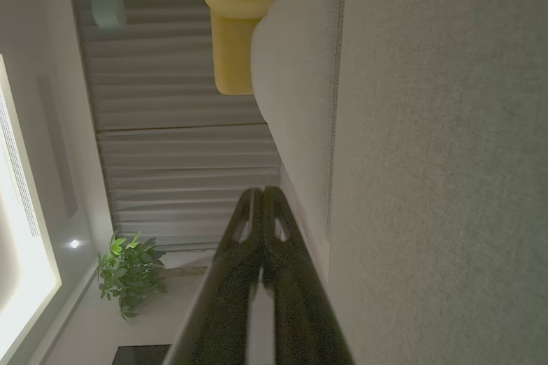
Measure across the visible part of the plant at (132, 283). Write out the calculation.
Actual size ~ 73.4 cm
Opposite edges: (130, 241), (134, 316)
Apparent size = sqrt((134 - 130)**2 + (316 - 241)**2) = 75 px
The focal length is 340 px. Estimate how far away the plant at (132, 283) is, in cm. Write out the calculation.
Distance = focal length * actual size / apparent size = 340 * 73.4 / 75 = 332.7 cm
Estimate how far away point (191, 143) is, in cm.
389.9
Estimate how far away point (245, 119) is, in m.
3.847
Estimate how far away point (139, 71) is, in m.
3.624
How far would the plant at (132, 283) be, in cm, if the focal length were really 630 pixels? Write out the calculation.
Distance = focal length * actual size / apparent size = 630 * 73.4 / 75 = 616.6 cm
